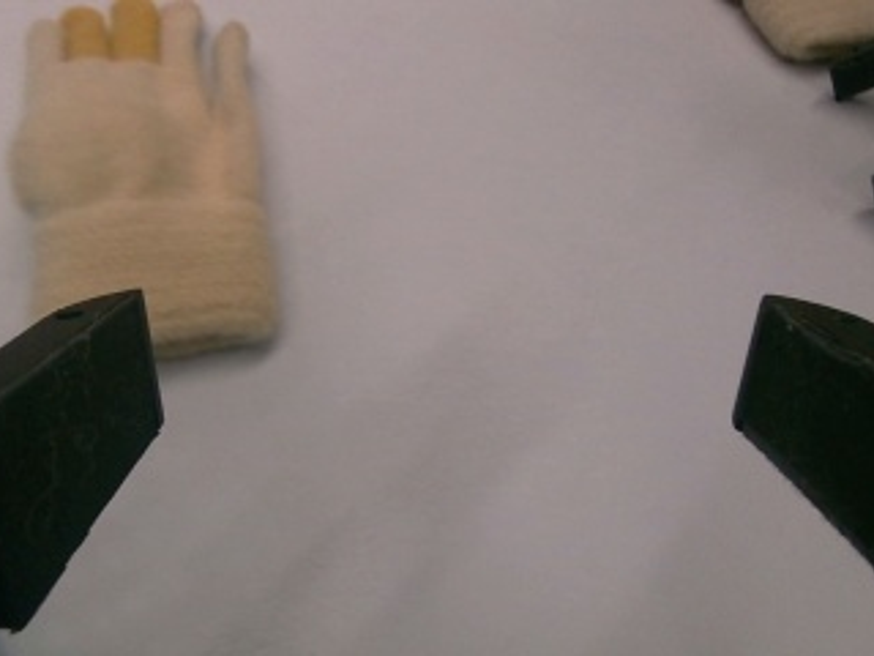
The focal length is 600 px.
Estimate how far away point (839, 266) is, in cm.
23.2
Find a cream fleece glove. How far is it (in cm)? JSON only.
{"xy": [135, 151], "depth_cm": 20.2}
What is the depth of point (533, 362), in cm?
20.3
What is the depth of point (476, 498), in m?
0.178
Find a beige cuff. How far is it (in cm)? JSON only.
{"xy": [178, 250], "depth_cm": 19.0}
